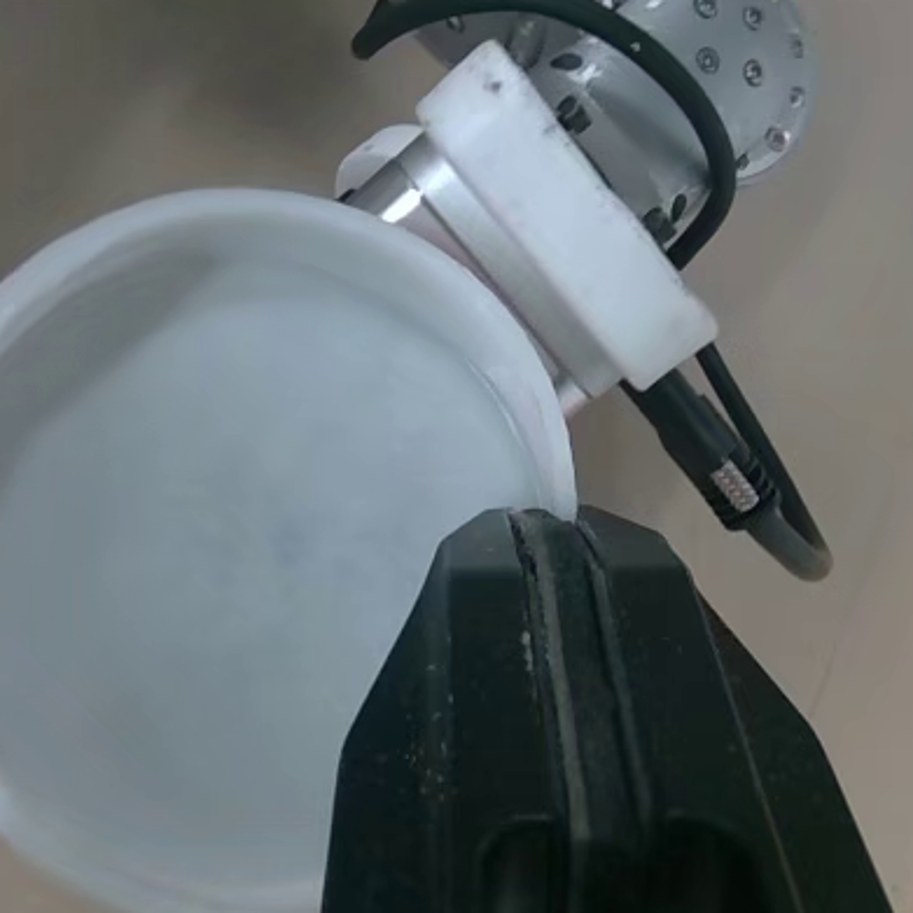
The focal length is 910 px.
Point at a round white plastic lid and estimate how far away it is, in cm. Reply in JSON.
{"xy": [206, 437], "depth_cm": 10.3}
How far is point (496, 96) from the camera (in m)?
0.123
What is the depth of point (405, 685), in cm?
6.6
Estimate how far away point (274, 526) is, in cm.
10.4
